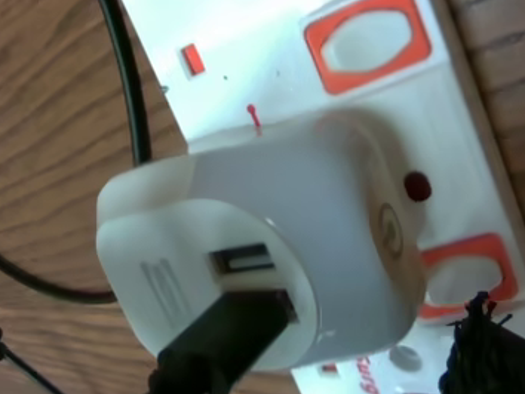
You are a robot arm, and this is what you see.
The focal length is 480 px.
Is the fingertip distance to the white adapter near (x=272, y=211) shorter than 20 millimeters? no
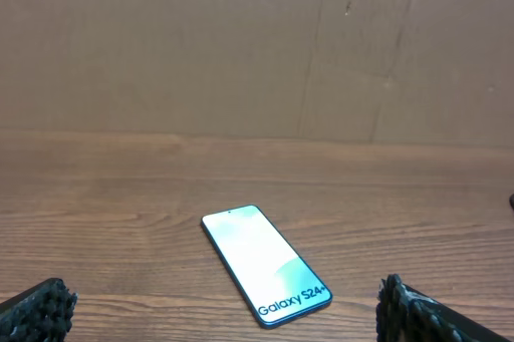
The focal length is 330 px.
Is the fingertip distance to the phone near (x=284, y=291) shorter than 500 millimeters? yes
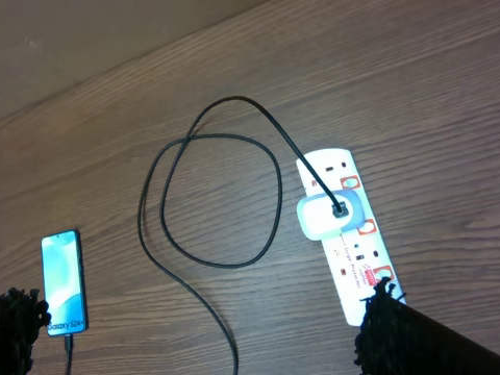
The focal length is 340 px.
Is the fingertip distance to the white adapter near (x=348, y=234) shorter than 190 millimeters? no
